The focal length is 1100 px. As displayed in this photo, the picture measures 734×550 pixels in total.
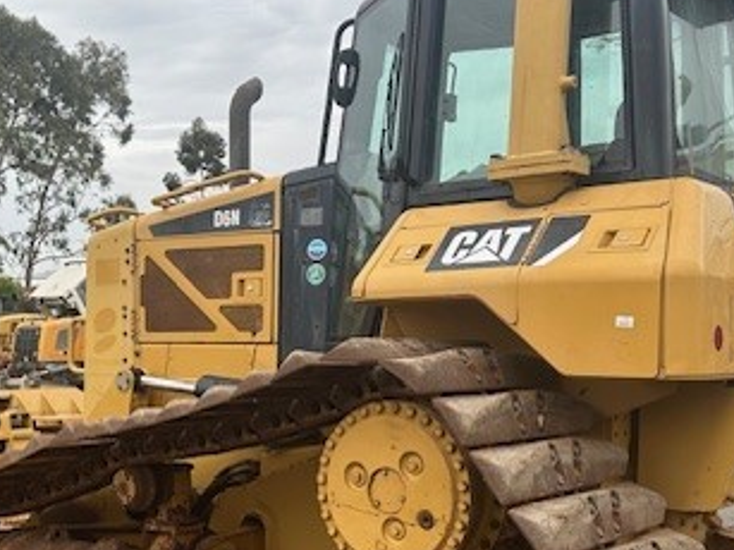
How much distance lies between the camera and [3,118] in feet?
125

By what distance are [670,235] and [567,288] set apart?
1.04ft

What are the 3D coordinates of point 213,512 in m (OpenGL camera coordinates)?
(-0.62, -0.96, -4.37)

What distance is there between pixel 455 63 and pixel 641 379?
4.59 ft

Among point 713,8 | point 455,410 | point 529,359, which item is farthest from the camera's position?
point 713,8

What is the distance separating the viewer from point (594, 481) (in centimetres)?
313

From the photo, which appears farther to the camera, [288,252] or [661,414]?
[288,252]

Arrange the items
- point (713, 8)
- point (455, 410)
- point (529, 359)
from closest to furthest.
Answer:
1. point (455, 410)
2. point (529, 359)
3. point (713, 8)

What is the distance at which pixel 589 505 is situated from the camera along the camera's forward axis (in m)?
2.96

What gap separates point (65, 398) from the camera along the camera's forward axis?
6.48m

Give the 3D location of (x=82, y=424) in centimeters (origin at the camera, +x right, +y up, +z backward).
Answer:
(-104, -55, -395)

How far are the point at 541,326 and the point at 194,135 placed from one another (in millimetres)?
3369

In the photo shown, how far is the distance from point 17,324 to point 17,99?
19.6m

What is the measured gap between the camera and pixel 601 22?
3.67 metres

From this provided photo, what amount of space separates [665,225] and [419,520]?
3.56ft

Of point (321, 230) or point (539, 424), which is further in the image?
point (321, 230)

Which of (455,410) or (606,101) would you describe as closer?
(455,410)

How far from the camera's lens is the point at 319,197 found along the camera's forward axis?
4.26 m

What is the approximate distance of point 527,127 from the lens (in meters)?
3.48

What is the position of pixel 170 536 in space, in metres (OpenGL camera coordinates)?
(-0.77, -1.02, -4.20)

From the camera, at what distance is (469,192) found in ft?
12.3

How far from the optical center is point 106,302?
496 cm

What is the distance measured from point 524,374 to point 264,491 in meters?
1.38
